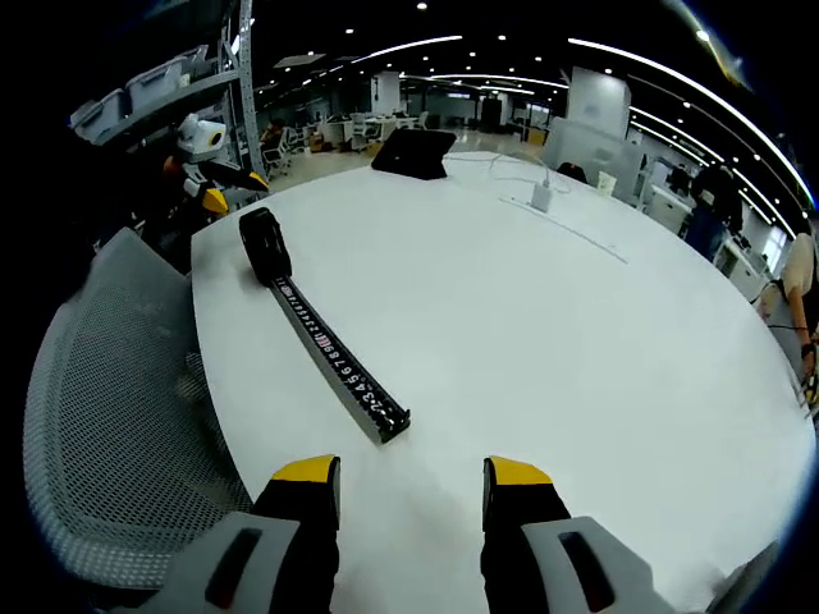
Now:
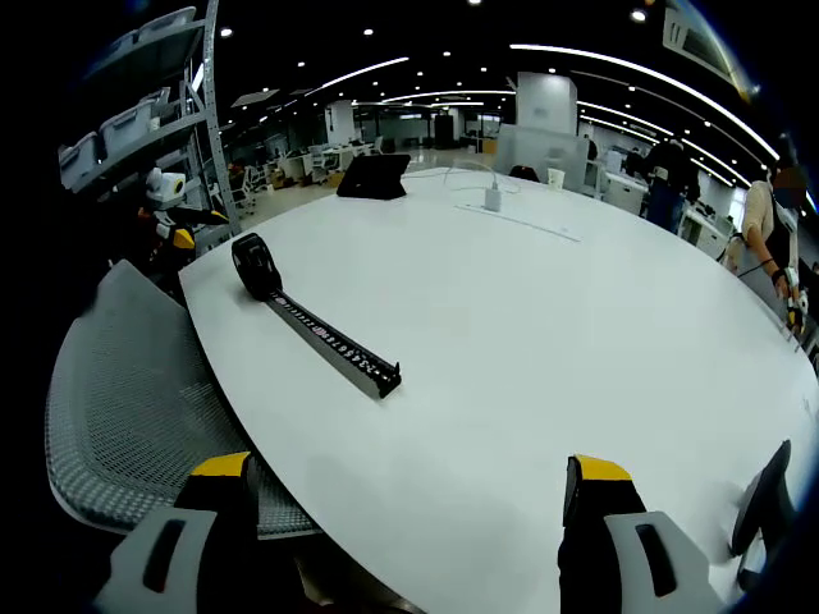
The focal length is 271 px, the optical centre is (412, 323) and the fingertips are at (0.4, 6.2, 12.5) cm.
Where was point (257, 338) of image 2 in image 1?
[258, 335]
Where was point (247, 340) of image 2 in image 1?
[247, 337]
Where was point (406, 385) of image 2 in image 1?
[412, 432]
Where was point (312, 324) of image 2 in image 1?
[316, 329]
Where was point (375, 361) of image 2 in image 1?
[382, 397]
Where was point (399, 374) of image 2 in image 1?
[408, 420]
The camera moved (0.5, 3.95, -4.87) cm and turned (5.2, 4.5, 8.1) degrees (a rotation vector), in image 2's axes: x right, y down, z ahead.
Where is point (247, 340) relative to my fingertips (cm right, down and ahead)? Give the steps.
Match in image 1: (247, 337)
Lens distortion: large, but it mostly cancels out here
Corrected for the turn = (247, 337) rotated by (-5.2, -4.5, -8.1) degrees = (220, 390)
Shift in y = 390 − 340 = 50 px
Pixels from centre = 390 − 323 = 67 px
Depth = (focal length × move down − pixels from centre × move ahead) ÷ shift = (271 × 3.95 − 67 × (-4.87)) ÷ 50 = (1070.45 − (-326.29)) ÷ 50 = 1396.74 ÷ 50 = 27.9 cm
Right of the camera ≈ -19.5 cm
Down from the camera ≈ 2.1 cm
From the fingertips = (right, down, depth) − fingertips = (-19.5, 2.1, 27.9) − (0.4, 6.2, 12.5) = (-19.9, -4.1, 15.4) cm
Between the fingers? no
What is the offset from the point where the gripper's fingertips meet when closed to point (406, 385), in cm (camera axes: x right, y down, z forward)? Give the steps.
Match in image 1: (412, 432)
Lens distortion: small
Corrected for the turn = (412, 432) rotated by (-5.2, -4.5, -8.1) degrees = (408, 462)
Shift in y = 462 − 385 = 77 px
Pixels from centre = 462 − 323 = 139 px
Depth = (focal length × move down − pixels from centre × move ahead) ÷ shift = (271 × 3.95 − 139 × (-4.87)) ÷ 77 = (1070.45 − (-676.93)) ÷ 77 = 1747.38 ÷ 77 = 22.7 cm
Right of the camera = (x − centre x) × depth ÷ focal length = (406 − 412) × 22.7 ÷ 271 = -0.5 cm
Down from the camera = (y − centre y) × depth ÷ focal length = (385 − 323) × 22.7 ÷ 271 = 5.2 cm
From the fingertips = (right, down, depth) − fingertips = (-0.5, 5.2, 22.7) − (0.4, 6.2, 12.5) = (-0.9, -1.0, 10.2) cm
Between the fingers? no
